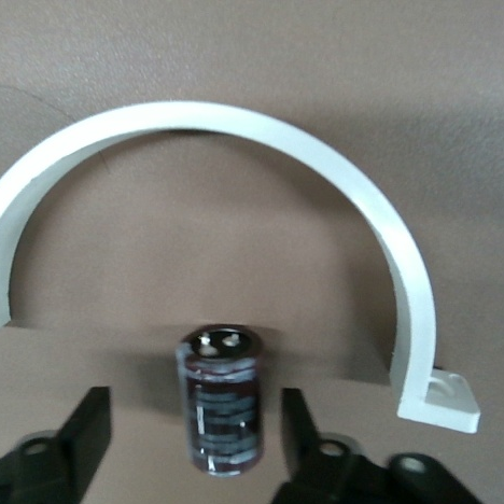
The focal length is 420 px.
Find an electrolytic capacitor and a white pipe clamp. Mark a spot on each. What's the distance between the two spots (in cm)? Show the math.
Electrolytic capacitor: at (219, 355), depth ≈ 14.1 cm
White pipe clamp: at (436, 397), depth ≈ 13.9 cm
Gap in the image plane ≈ 7.4 cm
Depth gap = 14.1 - 13.9 = 0.2 cm
Total distance = √(gap in the image plane² + depth gap²) = √(7.4² + 0.2²) = 7.4 cm
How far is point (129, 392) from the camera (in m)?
0.175
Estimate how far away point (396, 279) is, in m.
0.136
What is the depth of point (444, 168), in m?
0.135
